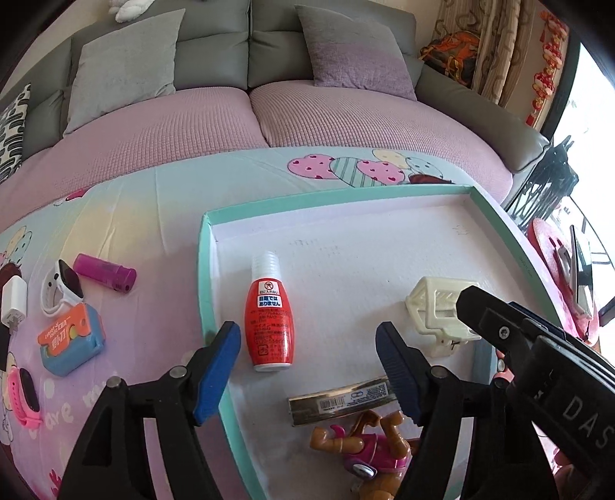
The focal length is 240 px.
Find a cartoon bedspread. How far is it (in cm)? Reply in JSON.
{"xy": [139, 221], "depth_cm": 18.0}
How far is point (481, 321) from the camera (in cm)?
8.5
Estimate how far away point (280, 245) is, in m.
0.176
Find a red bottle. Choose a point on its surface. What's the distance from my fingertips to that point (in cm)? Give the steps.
Where the fingertips would meet: at (306, 326), depth ≈ 13.1 cm
Red bottle: at (270, 329), depth ≈ 12.3 cm
Forward = object depth - fingertip depth = 12.3 - 13.1 = -0.8 cm
Right of the fingertips ≈ -1.9 cm
Down from the fingertips ≈ 0.0 cm
Straight-line distance = √(forward² + right² + down²) = √((-0.8)² + (-1.9)² + 0.0²) = 2.1 cm
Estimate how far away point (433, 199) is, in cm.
21.8
